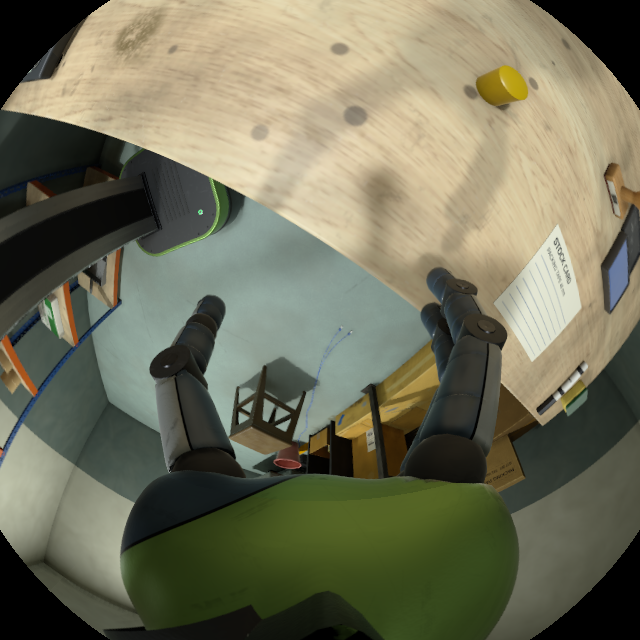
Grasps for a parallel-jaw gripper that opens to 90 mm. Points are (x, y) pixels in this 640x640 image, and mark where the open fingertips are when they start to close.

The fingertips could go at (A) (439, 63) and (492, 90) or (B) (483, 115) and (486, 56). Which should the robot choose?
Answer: B

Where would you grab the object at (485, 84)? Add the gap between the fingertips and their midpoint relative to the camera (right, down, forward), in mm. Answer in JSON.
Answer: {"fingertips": [[474, 60], [511, 118]], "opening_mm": 47, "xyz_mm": [115, -152, 63]}

